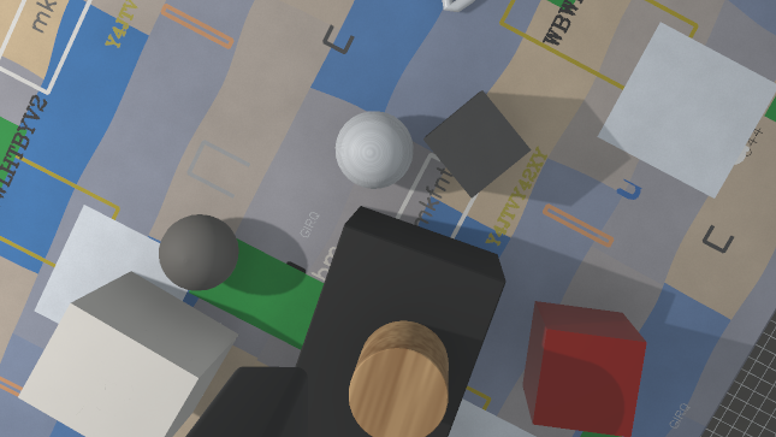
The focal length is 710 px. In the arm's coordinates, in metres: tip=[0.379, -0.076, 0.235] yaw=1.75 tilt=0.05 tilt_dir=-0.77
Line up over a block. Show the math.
Block: pixel (128, 366)
Where the gripper would land: (488, 201)
Gap right in the image ≈ -0.171 m
Gap up in the image ≈ -0.073 m
Image right, in the arm's axes = (cos(yaw), sin(yaw)) = (cos(1.75), sin(1.75)) = (-0.178, 0.984)
Image up, in the arm's axes = (-sin(yaw), cos(yaw)) = (-0.984, -0.178)
Move = gap right × image right + gap up × image up = -0.171 × (-0.178, 0.984) + (-0.073) × (-0.984, -0.178) = (0.102, -0.155) m
Goal = tip + move = (0.379, -0.076) + (0.102, -0.155) = (0.481, -0.231) m
Distance to move = √(0.102² + (-0.155)²) = 0.186 m
Lined up already (within 0.02 m)? 0.186 ≥ 0.02, so no
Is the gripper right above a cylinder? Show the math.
Cylinder: pixel (401, 383)
Where the gripper would land: (488, 201)
Gap right in the image ≈ -0.040 m
Gap up in the image ≈ -0.063 m
Image right, in the arm's axes = (cos(yaw), sin(yaw)) = (cos(1.75), sin(1.75)) = (-0.178, 0.984)
Image up, in the arm's axes = (-sin(yaw), cos(yaw)) = (-0.984, -0.178)
Move = gap right × image right + gap up × image up = -0.040 × (-0.178, 0.984) + (-0.063) × (-0.984, -0.178) = (0.069, -0.028) m
Goal = tip + move = (0.379, -0.076) + (0.069, -0.028) = (0.448, -0.104) m
Distance to move = √(0.069² + (-0.028)²) = 0.074 m
Lined up (within 0.02 m)? 0.074 ≥ 0.02, so no
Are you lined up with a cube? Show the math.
Cube: pixel (477, 143)
Where the gripper would land: (488, 201)
Gap right in the image ≈ -0.008 m
Gap up in the image ≈ 0.034 m
Image right, in the arm's axes = (cos(yaw), sin(yaw)) = (cos(1.75), sin(1.75)) = (-0.178, 0.984)
Image up, in the arm's axes = (-sin(yaw), cos(yaw)) = (-0.984, -0.178)
Move = gap right × image right + gap up × image up = -0.008 × (-0.178, 0.984) + 0.034 × (-0.984, -0.178) = (-0.032, -0.014) m
Goal = tip + move = (0.379, -0.076) + (-0.032, -0.014) = (0.347, -0.090) m
Distance to move = √((-0.032)² + (-0.014)²) = 0.035 m
Lined up (within 0.02 m)? 0.035 ≥ 0.02, so no
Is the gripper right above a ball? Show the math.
Ball: pixel (374, 149)
Where the gripper would land: (488, 201)
Gap right in the image ≈ -0.058 m
Gap up in the image ≈ 0.030 m
Image right, in the arm's axes = (cos(yaw), sin(yaw)) = (cos(1.75), sin(1.75)) = (-0.178, 0.984)
Image up, in the arm's axes = (-sin(yaw), cos(yaw)) = (-0.984, -0.178)
Move = gap right × image right + gap up × image up = -0.058 × (-0.178, 0.984) + 0.030 × (-0.984, -0.178) = (-0.019, -0.062) m
Goal = tip + move = (0.379, -0.076) + (-0.019, -0.062) = (0.360, -0.138) m
Distance to move = √((-0.019)² + (-0.062)²) = 0.065 m
Lined up (within 0.02 m)? 0.065 ≥ 0.02, so no
